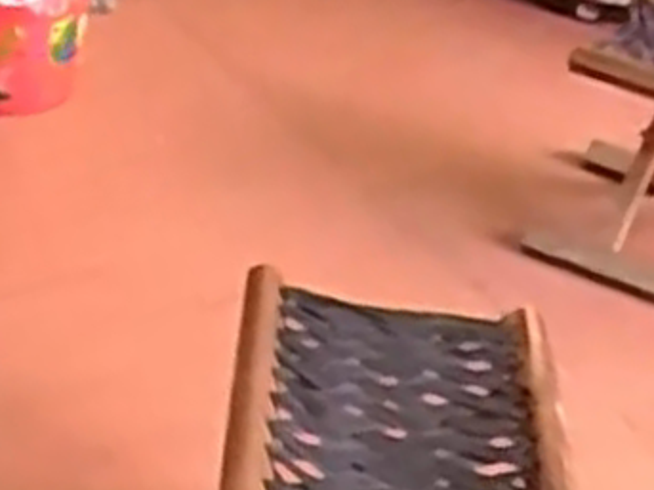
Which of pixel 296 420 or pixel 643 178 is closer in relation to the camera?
pixel 296 420

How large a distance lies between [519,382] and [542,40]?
1007 millimetres

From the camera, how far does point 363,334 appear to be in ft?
3.279

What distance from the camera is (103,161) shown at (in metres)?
1.555

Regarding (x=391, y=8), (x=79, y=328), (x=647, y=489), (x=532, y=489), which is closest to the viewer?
(x=532, y=489)

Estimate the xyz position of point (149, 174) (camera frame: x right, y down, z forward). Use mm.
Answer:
(-201, -80, 1543)

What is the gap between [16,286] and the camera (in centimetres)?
138.9

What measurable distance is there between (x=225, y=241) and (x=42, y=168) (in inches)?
9.37

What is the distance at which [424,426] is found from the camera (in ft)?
3.110

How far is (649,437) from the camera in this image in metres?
1.272

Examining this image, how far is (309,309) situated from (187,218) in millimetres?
502

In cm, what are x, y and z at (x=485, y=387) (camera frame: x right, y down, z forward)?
(10.8, 9.9, 98.2)

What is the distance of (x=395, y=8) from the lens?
2.021m

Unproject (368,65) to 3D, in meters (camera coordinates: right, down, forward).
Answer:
(0.055, -0.240, 1.844)

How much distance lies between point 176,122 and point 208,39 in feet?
0.891

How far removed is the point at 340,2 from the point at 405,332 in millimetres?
1128

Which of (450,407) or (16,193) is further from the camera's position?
(16,193)

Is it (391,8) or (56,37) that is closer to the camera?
(56,37)

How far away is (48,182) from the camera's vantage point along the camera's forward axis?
151.6 centimetres

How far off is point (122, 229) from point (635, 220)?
55.4cm

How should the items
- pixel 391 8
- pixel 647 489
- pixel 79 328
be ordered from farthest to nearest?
pixel 391 8 > pixel 79 328 > pixel 647 489

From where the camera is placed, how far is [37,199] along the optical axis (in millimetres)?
1489

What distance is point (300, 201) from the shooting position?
155.5 cm
